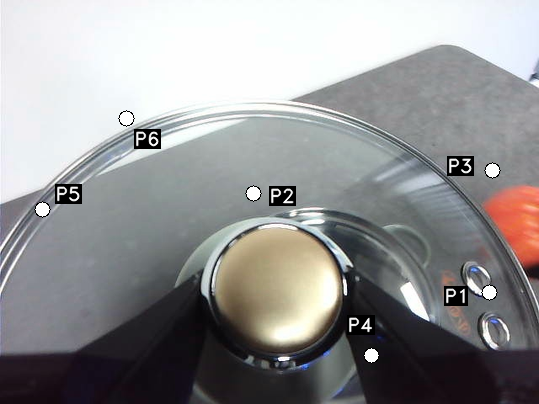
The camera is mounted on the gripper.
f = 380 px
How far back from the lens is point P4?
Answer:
10 centimeters
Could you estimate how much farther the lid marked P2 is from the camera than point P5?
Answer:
49 centimeters
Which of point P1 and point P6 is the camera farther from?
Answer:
point P6
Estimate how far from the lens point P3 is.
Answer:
73 centimeters
